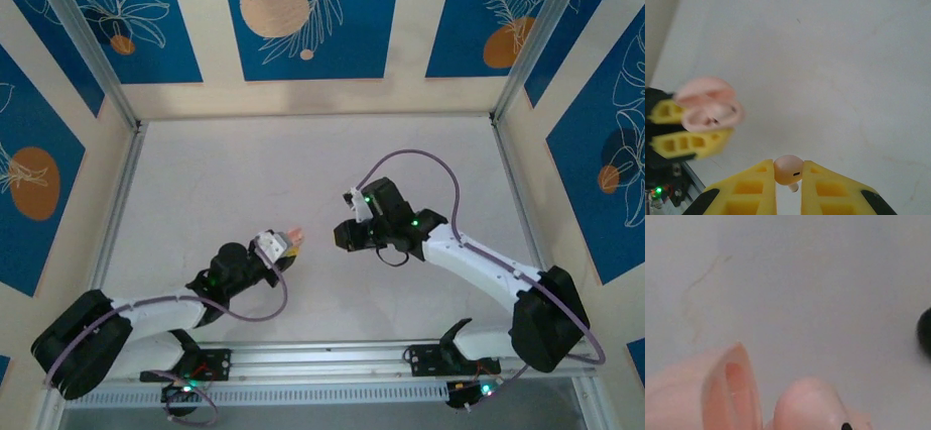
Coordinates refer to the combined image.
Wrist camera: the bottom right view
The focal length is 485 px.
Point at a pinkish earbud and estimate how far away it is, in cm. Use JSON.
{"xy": [812, 411], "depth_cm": 8.4}
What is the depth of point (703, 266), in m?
0.411
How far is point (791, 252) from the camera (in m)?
0.411
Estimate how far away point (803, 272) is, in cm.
38.6
